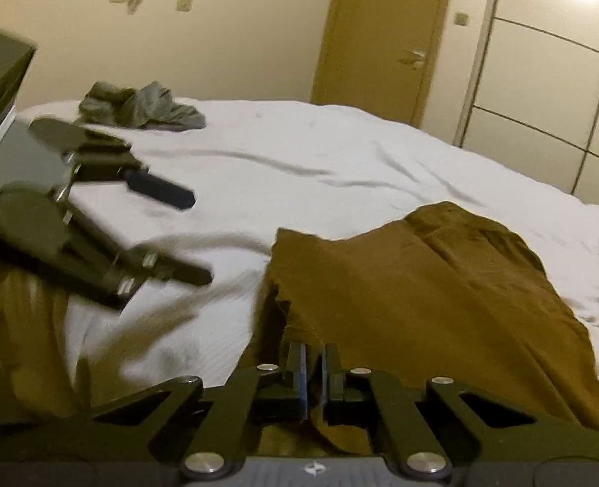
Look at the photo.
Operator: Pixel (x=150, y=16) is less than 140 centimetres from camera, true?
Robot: No
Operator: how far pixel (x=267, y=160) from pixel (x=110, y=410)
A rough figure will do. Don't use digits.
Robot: Fifty-nine centimetres
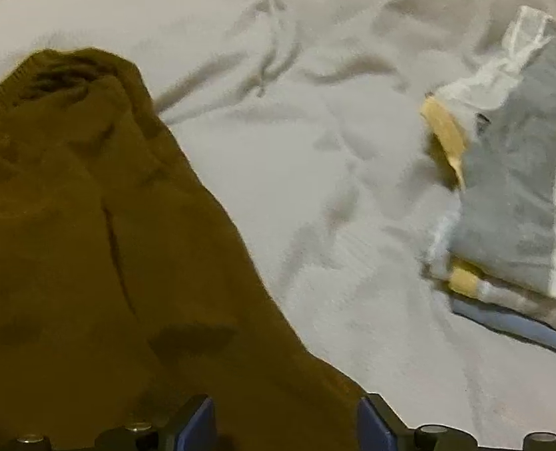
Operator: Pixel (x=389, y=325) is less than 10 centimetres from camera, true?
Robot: No
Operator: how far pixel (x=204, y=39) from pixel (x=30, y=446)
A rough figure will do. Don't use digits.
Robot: Thirty centimetres
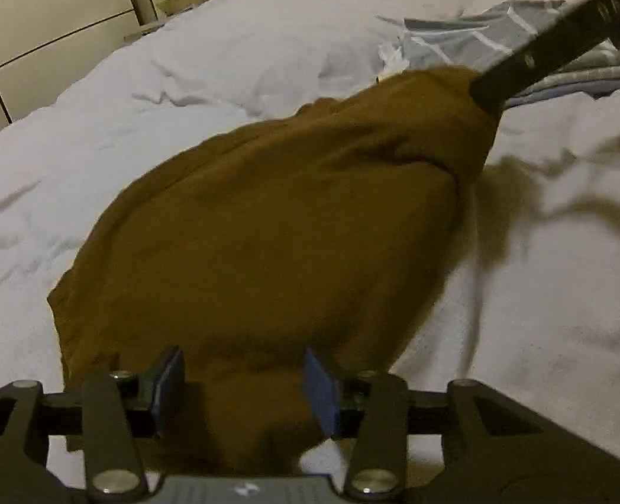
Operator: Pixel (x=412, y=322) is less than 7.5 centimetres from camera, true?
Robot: No
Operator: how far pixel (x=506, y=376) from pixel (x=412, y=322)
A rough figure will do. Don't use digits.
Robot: Five centimetres
